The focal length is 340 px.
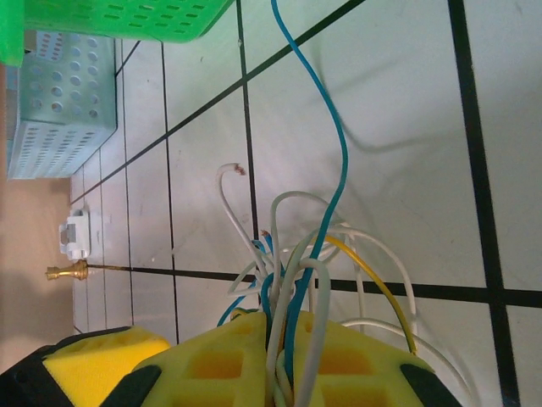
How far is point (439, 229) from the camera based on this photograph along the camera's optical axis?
96mm

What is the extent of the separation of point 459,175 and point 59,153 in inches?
16.78

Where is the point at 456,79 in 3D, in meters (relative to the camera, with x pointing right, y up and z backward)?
(0.052, 0.035, -0.092)

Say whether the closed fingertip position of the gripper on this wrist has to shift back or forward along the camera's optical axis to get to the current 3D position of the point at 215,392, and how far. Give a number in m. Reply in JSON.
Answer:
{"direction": "back", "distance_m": 0.035}

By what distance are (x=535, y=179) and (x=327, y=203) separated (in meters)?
0.065

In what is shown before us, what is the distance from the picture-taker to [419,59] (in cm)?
10.0

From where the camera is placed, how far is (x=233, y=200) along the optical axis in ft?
0.586

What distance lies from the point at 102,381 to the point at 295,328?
12.3cm

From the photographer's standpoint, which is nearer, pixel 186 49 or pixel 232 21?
pixel 232 21

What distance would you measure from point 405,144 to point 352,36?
0.046 m

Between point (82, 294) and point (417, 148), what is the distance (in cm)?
52.4

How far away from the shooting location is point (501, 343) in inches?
3.31

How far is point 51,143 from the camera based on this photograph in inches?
13.74

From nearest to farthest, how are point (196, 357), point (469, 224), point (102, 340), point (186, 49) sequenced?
1. point (196, 357)
2. point (469, 224)
3. point (102, 340)
4. point (186, 49)

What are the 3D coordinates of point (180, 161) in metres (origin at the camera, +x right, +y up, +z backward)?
(-0.061, 0.031, -0.228)

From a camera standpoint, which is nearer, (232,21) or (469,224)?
(469,224)

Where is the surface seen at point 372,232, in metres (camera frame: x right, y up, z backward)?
(0.034, -0.009, -0.113)

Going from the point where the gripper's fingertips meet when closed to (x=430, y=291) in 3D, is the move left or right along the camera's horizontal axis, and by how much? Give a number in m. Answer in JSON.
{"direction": "right", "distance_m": 0.045}

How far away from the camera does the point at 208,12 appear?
174 millimetres

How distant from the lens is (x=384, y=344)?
71mm

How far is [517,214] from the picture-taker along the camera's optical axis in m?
0.081

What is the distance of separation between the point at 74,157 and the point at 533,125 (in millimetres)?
460

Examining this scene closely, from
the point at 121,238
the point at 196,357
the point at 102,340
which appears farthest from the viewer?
the point at 121,238

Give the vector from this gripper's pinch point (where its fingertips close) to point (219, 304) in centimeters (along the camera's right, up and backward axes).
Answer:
(-3.1, -2.1, -9.7)

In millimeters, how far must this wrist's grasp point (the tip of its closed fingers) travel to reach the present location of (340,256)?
42

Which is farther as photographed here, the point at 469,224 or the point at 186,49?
the point at 186,49

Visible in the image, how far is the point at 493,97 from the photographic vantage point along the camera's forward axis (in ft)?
0.279
